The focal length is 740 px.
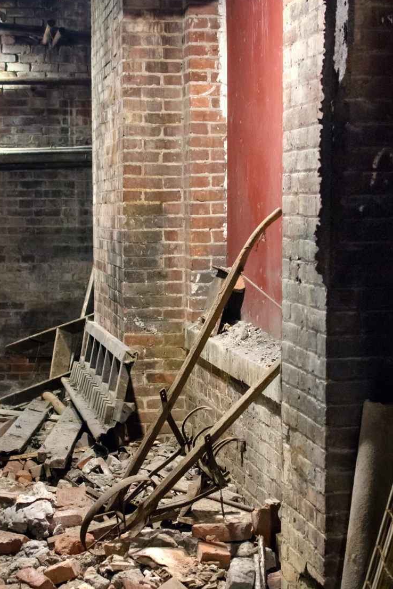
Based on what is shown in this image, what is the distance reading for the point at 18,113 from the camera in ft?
31.1

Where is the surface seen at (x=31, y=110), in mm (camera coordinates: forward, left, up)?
(9487, 2117, 2364)

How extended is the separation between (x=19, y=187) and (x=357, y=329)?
296 inches

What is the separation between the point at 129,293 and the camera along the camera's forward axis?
557cm

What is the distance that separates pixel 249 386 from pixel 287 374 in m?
0.87

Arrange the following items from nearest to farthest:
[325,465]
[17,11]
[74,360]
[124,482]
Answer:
[325,465]
[124,482]
[74,360]
[17,11]

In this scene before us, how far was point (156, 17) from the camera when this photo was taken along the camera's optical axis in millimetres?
5413

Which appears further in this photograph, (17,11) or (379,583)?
(17,11)

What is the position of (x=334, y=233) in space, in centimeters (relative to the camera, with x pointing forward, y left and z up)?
(283, -53, 24)

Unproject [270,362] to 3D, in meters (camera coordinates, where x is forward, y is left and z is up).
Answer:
(3.90, -0.39, -0.36)

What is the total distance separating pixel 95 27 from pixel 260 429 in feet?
14.2

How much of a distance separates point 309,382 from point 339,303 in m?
0.38

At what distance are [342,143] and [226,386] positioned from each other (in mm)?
2222

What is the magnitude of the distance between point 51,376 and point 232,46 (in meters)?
3.97

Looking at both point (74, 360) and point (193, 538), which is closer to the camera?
point (193, 538)

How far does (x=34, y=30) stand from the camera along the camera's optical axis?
364 inches

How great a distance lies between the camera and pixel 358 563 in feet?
8.97

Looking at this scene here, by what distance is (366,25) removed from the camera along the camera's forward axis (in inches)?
108

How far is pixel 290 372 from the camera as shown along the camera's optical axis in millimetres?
3231

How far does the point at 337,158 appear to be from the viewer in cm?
280

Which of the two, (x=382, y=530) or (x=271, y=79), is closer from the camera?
(x=382, y=530)

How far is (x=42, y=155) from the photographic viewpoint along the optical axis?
9.31 m

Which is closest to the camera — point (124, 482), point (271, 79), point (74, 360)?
point (124, 482)
